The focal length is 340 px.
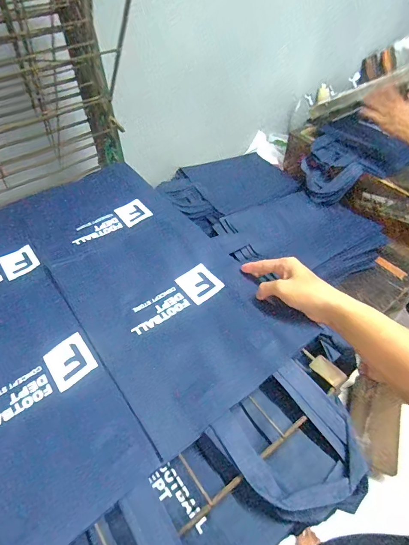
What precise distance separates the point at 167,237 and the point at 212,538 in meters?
0.42

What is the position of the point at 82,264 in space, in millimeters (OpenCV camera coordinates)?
(-196, -13, 546)

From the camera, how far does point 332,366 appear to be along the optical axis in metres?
0.43

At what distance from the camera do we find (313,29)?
117.7 centimetres

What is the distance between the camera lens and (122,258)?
0.57 meters

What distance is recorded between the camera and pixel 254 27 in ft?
4.10

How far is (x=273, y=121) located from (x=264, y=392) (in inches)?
49.08

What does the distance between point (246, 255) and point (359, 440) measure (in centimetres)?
94.3

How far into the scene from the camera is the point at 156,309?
492 mm

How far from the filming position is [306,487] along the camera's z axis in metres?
0.35

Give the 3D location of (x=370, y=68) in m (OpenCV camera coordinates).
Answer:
(0.676, -0.829, 1.388)

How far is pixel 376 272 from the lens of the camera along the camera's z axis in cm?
96.3

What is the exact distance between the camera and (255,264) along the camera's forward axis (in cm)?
50.8

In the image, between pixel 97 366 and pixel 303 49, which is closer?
pixel 97 366

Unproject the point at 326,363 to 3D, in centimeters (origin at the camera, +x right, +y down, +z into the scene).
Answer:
(15.4, 11.6, 43.1)

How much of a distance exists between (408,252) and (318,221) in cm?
28.5

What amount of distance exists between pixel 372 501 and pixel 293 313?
1.22 m

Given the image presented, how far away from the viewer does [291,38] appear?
3.967ft

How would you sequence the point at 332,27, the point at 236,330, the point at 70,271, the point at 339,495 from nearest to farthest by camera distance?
the point at 339,495, the point at 236,330, the point at 70,271, the point at 332,27

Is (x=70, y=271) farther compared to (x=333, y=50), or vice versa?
(x=333, y=50)

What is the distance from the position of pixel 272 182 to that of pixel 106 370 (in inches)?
35.64

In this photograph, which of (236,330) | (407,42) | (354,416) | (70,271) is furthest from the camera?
(354,416)

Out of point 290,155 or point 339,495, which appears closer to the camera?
point 339,495
